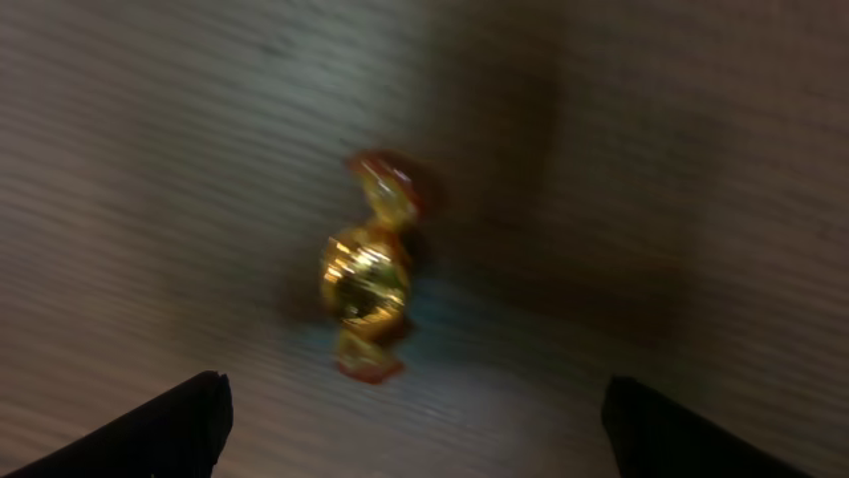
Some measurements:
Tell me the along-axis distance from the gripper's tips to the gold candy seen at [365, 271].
1.1 centimeters.
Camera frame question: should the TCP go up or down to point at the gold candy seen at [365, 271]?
Up.
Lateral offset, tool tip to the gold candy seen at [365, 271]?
1.3 centimeters left.
